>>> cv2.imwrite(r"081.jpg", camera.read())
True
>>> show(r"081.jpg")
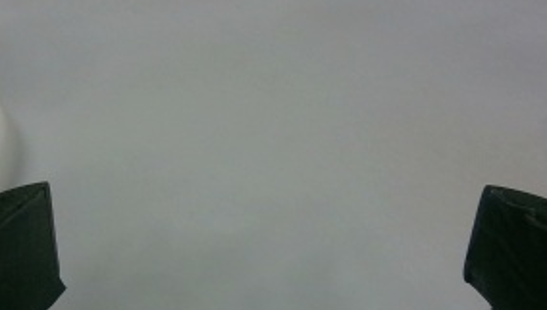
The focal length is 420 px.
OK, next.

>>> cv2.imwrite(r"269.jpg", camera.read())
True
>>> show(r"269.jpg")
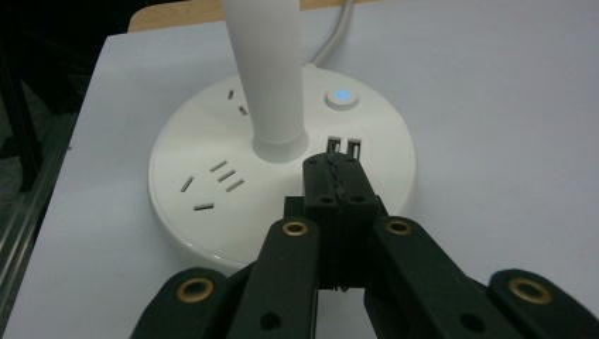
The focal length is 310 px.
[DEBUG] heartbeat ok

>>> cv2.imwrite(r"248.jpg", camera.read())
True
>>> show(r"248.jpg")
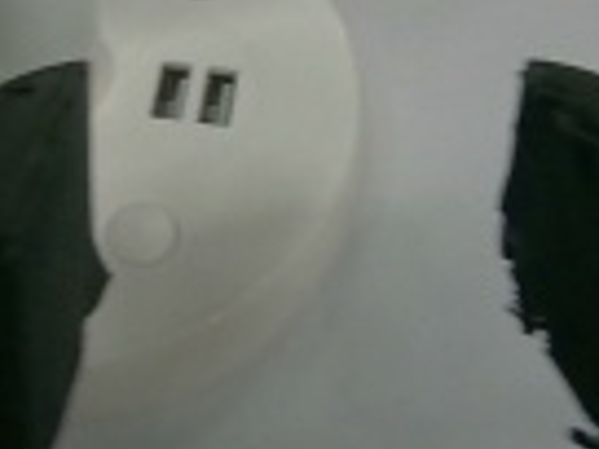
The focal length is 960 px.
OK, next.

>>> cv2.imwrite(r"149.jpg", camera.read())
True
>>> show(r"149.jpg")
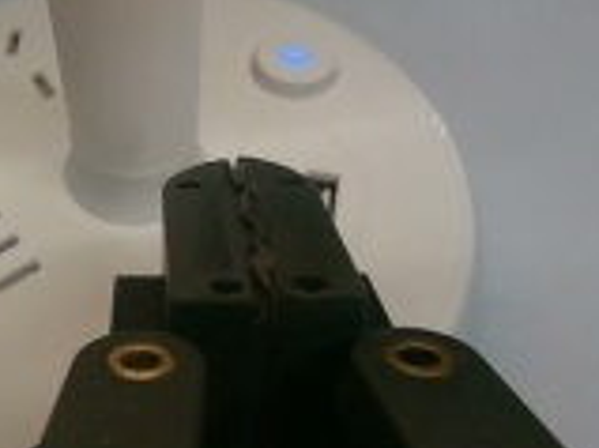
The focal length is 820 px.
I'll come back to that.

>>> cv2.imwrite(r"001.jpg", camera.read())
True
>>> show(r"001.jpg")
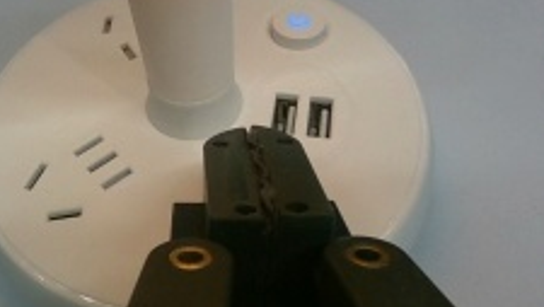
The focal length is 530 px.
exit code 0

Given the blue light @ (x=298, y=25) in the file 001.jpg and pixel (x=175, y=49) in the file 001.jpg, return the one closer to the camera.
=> Pixel (x=175, y=49) in the file 001.jpg
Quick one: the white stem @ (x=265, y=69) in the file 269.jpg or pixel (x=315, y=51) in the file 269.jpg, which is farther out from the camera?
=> Pixel (x=315, y=51) in the file 269.jpg
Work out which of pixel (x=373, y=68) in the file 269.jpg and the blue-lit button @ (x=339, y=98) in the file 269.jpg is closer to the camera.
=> The blue-lit button @ (x=339, y=98) in the file 269.jpg
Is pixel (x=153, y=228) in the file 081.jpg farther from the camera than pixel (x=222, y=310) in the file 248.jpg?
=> Yes
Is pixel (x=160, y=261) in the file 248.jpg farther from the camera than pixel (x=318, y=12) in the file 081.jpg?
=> No
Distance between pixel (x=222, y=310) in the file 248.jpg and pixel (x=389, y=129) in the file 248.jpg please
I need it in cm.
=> ~7.3 centimeters
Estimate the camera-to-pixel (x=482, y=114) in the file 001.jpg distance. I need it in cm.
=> ~17.7 centimeters
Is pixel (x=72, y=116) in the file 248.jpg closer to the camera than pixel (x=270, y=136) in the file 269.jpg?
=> Yes
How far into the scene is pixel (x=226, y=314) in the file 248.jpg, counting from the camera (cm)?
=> ~15.9 centimeters
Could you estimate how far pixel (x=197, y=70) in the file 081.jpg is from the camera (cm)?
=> ~29.9 centimeters
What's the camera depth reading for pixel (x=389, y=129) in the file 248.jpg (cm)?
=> ~21.4 centimeters
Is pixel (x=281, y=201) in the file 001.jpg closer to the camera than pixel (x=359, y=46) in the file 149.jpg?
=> Yes
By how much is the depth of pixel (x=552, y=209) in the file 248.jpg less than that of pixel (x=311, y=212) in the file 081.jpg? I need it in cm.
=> 13.6 centimeters
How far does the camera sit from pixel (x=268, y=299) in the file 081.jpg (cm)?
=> ~19.2 centimeters
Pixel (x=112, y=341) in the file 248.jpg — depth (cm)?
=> ~15.3 centimeters
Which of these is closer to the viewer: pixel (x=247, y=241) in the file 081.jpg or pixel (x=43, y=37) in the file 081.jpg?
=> Pixel (x=247, y=241) in the file 081.jpg
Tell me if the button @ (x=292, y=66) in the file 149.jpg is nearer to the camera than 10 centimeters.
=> No
